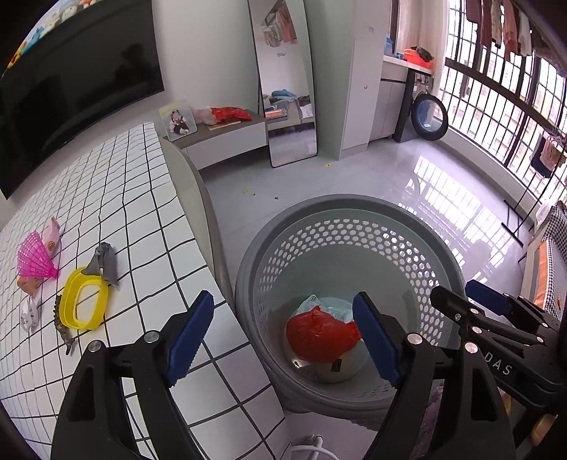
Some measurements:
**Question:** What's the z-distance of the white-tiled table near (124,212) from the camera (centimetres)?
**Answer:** Approx. 23.6 centimetres.

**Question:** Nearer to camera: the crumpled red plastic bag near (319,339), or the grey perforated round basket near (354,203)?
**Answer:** The grey perforated round basket.

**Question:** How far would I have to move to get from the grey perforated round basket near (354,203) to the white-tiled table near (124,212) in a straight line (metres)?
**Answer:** Approx. 0.316 metres.

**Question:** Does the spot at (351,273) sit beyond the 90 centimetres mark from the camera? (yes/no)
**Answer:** No.

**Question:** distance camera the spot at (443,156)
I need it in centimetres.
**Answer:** Approx. 187.2 centimetres.

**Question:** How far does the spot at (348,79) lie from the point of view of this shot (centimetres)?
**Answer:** Approx. 111.7 centimetres.

